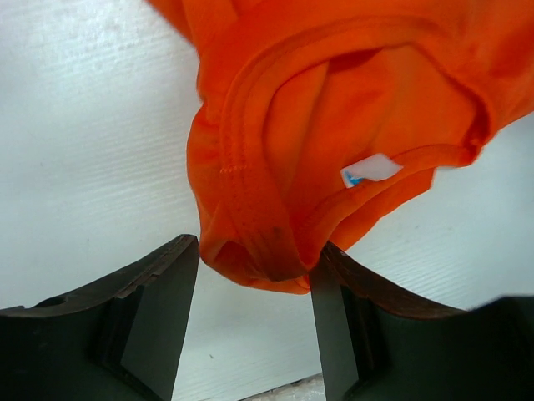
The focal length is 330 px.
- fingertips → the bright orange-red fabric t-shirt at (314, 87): 7.4 cm
